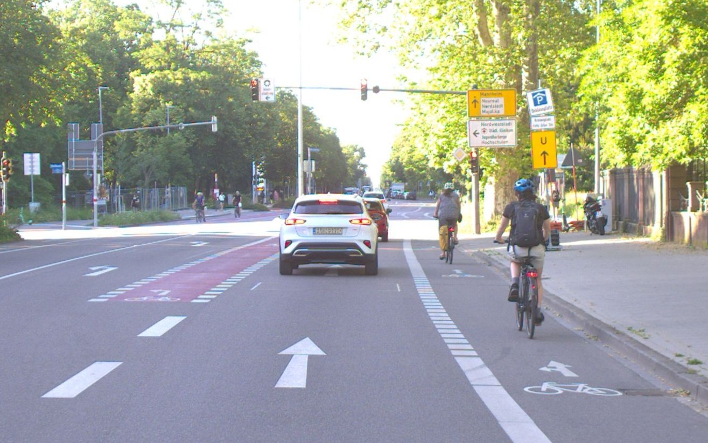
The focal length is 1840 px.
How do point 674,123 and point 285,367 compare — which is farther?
point 674,123

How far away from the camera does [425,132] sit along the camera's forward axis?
7343 centimetres

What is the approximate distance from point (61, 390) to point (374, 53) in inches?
2289

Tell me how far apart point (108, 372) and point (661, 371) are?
510 centimetres

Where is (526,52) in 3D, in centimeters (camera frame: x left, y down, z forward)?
(-658, -642, 7078)

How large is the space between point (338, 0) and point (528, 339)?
51402mm

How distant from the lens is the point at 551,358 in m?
18.1

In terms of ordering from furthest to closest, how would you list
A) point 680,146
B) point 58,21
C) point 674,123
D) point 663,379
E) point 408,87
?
point 408,87 → point 58,21 → point 674,123 → point 680,146 → point 663,379

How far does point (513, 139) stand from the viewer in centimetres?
6947

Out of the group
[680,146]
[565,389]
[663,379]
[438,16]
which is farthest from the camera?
[438,16]

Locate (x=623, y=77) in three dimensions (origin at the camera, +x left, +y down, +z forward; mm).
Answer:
(-7682, -4062, 52735)

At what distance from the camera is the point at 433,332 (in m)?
21.0

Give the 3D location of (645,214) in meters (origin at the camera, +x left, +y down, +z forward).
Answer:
(-8.90, -0.21, 56.55)

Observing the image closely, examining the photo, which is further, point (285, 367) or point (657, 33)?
point (657, 33)

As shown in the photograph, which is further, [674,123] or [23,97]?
[23,97]

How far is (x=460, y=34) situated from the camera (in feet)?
247

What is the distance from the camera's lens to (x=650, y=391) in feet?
50.7

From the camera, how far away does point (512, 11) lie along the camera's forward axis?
2877 inches

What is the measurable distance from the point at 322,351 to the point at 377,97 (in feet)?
170

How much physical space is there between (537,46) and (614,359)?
5341 cm

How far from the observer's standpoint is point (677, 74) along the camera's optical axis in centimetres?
4097

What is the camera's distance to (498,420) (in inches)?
515

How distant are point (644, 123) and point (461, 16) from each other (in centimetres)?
3157
